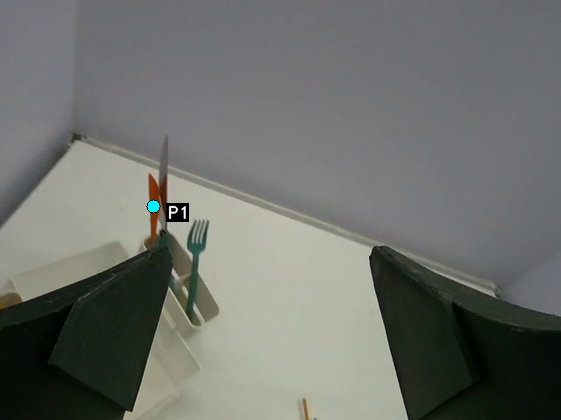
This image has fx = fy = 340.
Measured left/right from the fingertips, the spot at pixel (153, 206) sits 14.1 cm to the left.
